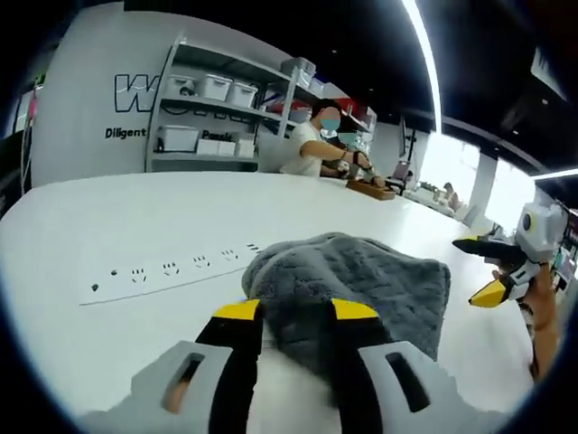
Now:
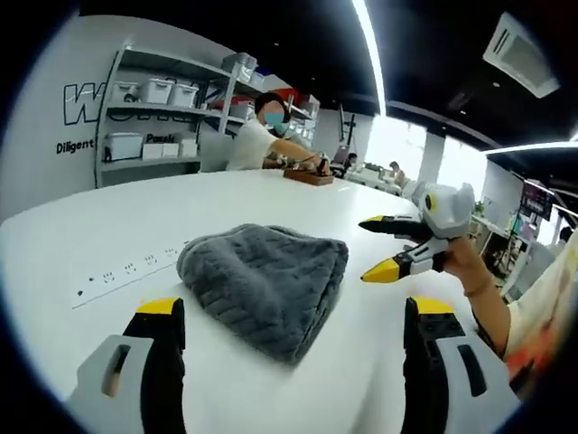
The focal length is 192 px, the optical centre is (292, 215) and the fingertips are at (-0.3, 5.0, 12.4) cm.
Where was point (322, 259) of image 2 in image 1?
[436, 286]
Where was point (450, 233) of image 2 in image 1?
[541, 257]
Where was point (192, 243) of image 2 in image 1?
[272, 251]
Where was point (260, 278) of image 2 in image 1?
[369, 306]
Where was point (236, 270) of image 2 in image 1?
[341, 296]
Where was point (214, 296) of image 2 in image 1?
[306, 331]
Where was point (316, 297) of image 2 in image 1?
[437, 334]
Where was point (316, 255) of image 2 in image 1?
[423, 280]
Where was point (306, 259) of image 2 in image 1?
[413, 285]
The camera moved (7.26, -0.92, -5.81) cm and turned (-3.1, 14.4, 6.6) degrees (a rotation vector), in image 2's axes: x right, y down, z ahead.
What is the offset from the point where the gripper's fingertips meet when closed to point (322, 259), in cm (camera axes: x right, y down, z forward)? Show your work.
Match in image 1: (436, 286)
Lens distortion: too large to triangulate
Depth ≈ 24.5 cm
Right of the camera = (x - centre x) × depth / focal length = (322 - 292) × 24.5 / 192 = 3.8 cm
Down from the camera = (y - centre y) × depth / focal length = (259 - 215) × 24.5 / 192 = 5.6 cm
Offset = (right, down, depth) - fingertips = (3.8, 5.6, 24.5) - (-0.3, 5.0, 12.4) = (4.1, 0.6, 12.1) cm
Between the fingers? no
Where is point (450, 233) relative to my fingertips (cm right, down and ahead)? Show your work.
Match in image 1: (541, 257)
Lens distortion: too large to triangulate
Depth ≈ 19.0 cm
Right of the camera ≈ 20.9 cm
Down from the camera ≈ 2.4 cm
Offset = (right, down, depth) - fingertips = (20.9, 2.4, 19.0) - (-0.3, 5.0, 12.4) = (21.2, -2.6, 6.6) cm
Between the fingers? no
